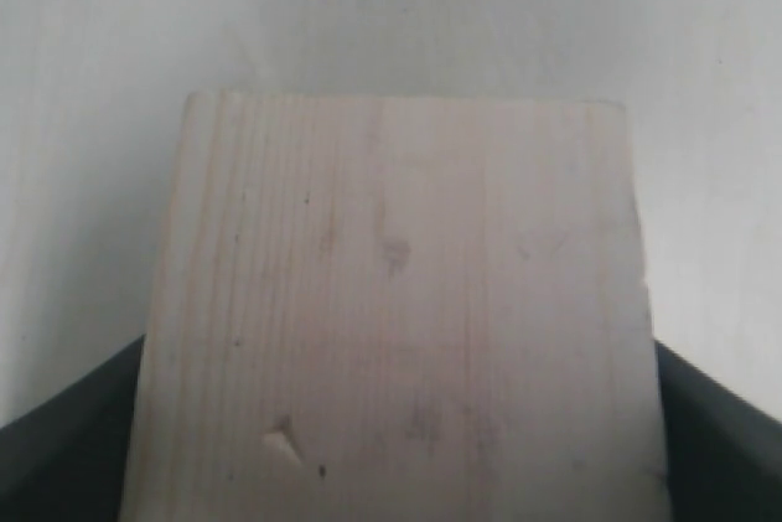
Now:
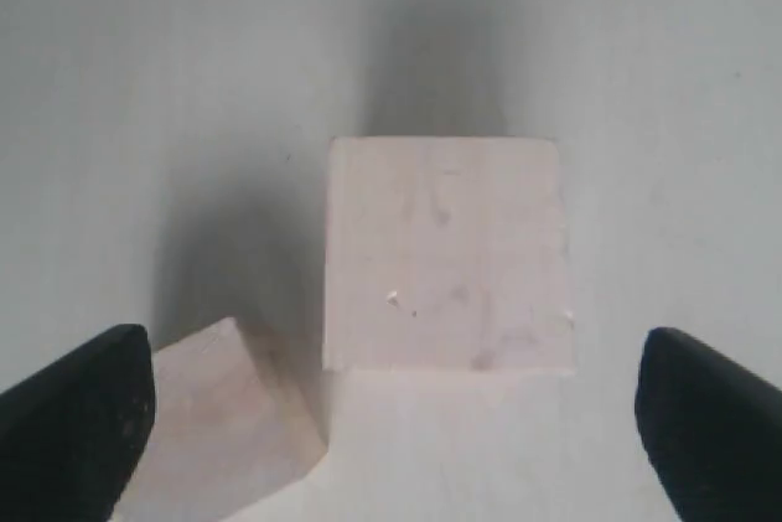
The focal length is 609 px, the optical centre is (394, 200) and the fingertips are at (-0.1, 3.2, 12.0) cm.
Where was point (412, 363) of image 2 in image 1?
out of view
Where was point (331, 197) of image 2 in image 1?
[175, 210]
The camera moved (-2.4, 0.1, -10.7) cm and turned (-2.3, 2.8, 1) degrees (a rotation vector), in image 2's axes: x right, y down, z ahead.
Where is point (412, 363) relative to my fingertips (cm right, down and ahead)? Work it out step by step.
Same point in image 1: out of view, so can't triangulate
Depth by eye ≈ 19.0 cm
Right of the camera = (x - centre x) × depth / focal length = (412 - 394) × 19.0 / 609 = 0.6 cm
Down from the camera = (y - centre y) × depth / focal length = (363 - 200) × 19.0 / 609 = 5.1 cm
From the fingertips = (right, down, depth) - fingertips = (0.6, 5.1, 19.0) - (-0.1, 3.2, 12.0) = (0.7, 1.9, 7.0) cm
If I closed now, would that point be between the fingertips? no
